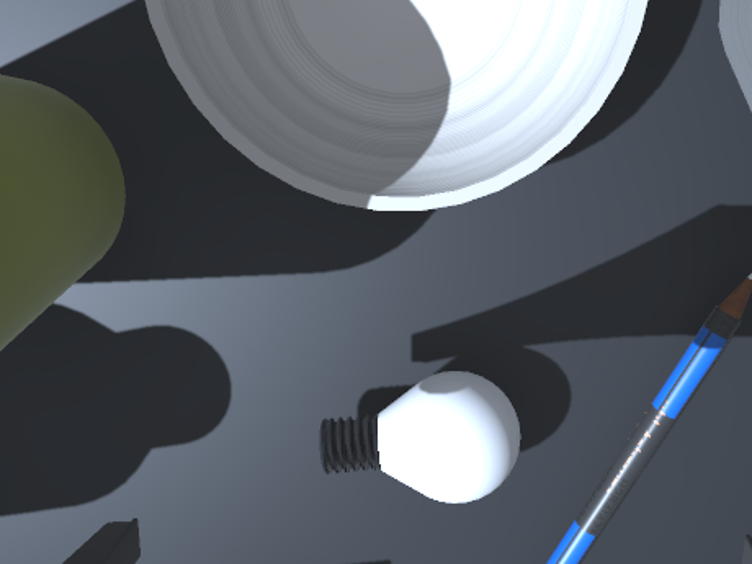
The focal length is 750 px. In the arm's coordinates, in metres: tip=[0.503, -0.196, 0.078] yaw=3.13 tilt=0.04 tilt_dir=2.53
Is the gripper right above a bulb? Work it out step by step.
Bulb: at (432, 438)
Spot straight below the gripper: (438, 434)
Offset right in the picture ≈ -0.001 m
Offset up in the picture ≈ -0.001 m
Picture right, in the arm's axes = (cos(yaw), sin(yaw)) = (cos(3.13), sin(3.13)) = (-1.000, 0.012)
Picture up, in the arm's axes = (-sin(yaw), cos(yaw)) = (-0.012, -1.000)
Move = offset right · picture right + offset up · picture up = -0.001 · (-1.000, 0.012) + (-0.001) · (-0.012, -1.000) = (0.001, 0.001) m
Target = tip + move = (0.503, -0.196) + (0.001, 0.001) = (0.504, -0.195) m
Length of the move = √(0.001² + 0.001²) = 0.001 m
Lined up (within 0.02 m)? 0.001 < 0.02, so yes
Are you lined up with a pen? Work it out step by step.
Pen: at (635, 455)
Spot straight below the gripper: (438, 434)
Offset right in the picture ≈ 0.053 m
Offset up in the picture ≈ -0.016 m
Picture right, in the arm's axes = (cos(yaw), sin(yaw)) = (cos(3.13), sin(3.13)) = (-1.000, 0.012)
Picture up, in the arm's axes = (-sin(yaw), cos(yaw)) = (-0.012, -1.000)
Move = offset right · picture right + offset up · picture up = 0.053 · (-1.000, 0.012) + (-0.016) · (-0.012, -1.000) = (-0.053, 0.017) m
Target = tip + move = (0.503, -0.196) + (-0.053, 0.017) = (0.450, -0.179) m
Length of the move = √((-0.053)² + 0.017²) = 0.056 m
Lined up (within 0.02 m)? 0.056 ≥ 0.02, so no
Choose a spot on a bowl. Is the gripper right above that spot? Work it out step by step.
Bowl: at (396, 28)
Spot straight below the gripper: (438, 434)
Offset right in the picture ≈ -0.011 m
Offset up in the picture ≈ 0.089 m
Picture right, in the arm's axes = (cos(yaw), sin(yaw)) = (cos(3.13), sin(3.13)) = (-1.000, 0.012)
Picture up, in the arm's axes = (-sin(yaw), cos(yaw)) = (-0.012, -1.000)
Move = offset right · picture right + offset up · picture up = -0.011 · (-1.000, 0.012) + 0.089 · (-0.012, -1.000) = (0.010, -0.089) m
Target = tip + move = (0.503, -0.196) + (0.010, -0.089) = (0.513, -0.285) m
Length of the move = √(0.010² + (-0.089)²) = 0.090 m
Lined up (within 0.02 m)? 0.090 ≥ 0.02, so no
